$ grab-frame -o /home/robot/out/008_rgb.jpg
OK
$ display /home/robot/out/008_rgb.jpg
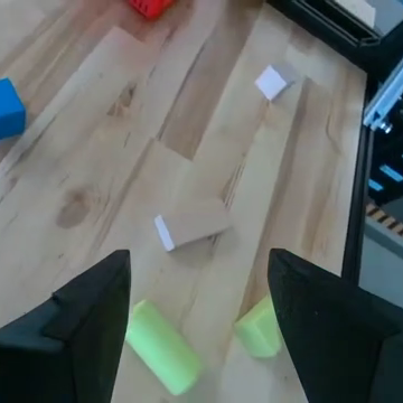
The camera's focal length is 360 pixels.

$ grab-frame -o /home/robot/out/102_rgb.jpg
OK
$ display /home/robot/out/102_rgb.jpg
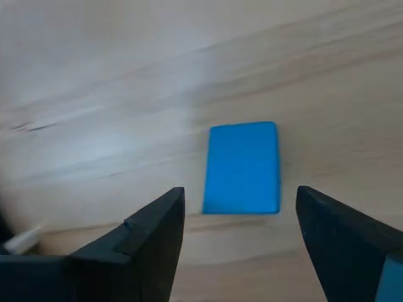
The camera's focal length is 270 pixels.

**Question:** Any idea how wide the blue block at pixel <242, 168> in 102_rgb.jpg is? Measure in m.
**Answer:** Approximately 0.031 meters

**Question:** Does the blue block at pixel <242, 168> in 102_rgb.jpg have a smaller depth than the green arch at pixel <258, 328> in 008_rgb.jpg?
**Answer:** Yes

